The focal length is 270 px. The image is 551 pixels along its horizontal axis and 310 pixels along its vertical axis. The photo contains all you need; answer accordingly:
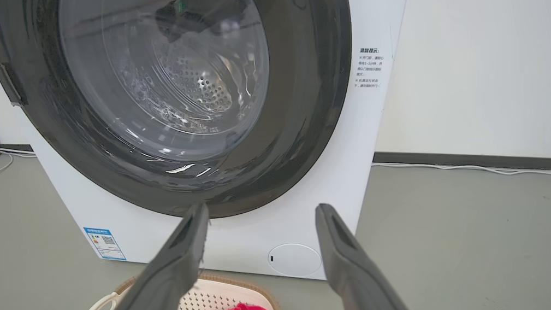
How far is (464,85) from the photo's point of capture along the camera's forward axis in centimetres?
80.3

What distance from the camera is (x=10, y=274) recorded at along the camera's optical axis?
1.945 feet

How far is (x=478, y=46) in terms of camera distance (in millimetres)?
742

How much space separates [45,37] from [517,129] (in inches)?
46.82

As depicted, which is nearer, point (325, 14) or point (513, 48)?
point (325, 14)

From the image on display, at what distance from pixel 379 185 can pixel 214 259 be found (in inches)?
21.59

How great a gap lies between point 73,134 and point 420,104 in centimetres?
89.4

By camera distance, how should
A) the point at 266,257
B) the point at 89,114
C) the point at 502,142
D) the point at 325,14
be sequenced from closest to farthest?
the point at 325,14, the point at 89,114, the point at 266,257, the point at 502,142

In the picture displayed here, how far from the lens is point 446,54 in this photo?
761 mm

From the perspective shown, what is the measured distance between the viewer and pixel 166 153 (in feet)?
1.42

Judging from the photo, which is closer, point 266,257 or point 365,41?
point 365,41

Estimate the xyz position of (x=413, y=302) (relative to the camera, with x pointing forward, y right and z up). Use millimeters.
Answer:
(538, 277, -297)

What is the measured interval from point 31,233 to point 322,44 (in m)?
0.93

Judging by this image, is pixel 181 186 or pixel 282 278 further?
pixel 282 278

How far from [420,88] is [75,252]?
42.09 inches

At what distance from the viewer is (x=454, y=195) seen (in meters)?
0.81

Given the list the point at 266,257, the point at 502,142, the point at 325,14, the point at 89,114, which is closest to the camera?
the point at 325,14

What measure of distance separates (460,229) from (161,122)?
0.76 metres

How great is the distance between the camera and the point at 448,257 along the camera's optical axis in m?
0.63

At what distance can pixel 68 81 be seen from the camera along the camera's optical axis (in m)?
0.38

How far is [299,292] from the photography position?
1.849 ft

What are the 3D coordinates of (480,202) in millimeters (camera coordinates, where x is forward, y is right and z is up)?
(780, 583, -134)

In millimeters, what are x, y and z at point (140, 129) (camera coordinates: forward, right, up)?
(433, -224, 42)
